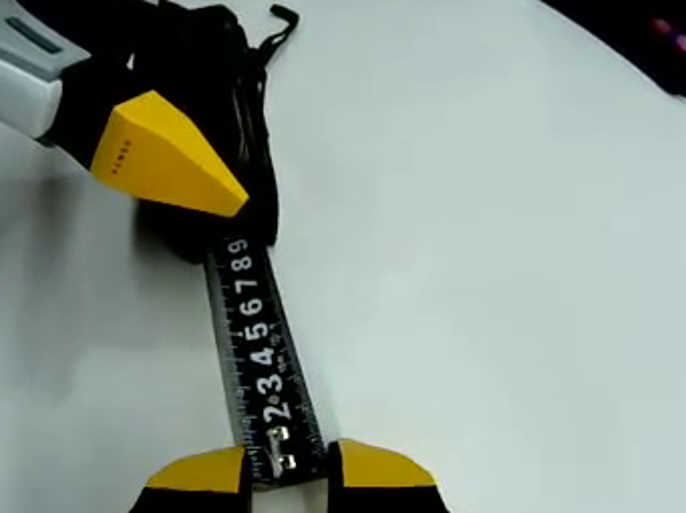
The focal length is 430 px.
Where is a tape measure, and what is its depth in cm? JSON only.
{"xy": [270, 405], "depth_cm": 11.3}
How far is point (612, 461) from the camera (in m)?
0.109
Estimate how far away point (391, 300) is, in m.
0.166
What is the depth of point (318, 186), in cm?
21.0
